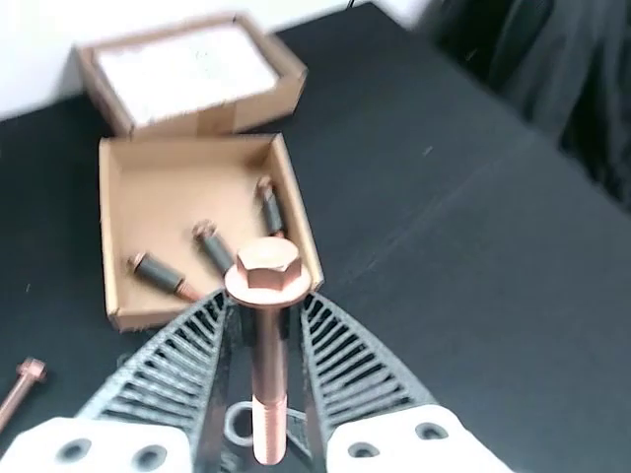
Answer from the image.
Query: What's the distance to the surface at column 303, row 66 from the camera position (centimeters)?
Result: ~56.6 cm
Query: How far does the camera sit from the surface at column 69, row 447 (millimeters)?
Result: ~73 mm
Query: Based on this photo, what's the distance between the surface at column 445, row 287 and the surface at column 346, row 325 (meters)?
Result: ~0.361 m
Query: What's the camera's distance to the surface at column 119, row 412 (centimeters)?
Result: ~8.4 cm
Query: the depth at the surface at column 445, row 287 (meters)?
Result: ~0.446 m
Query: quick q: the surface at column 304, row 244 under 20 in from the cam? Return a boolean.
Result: True
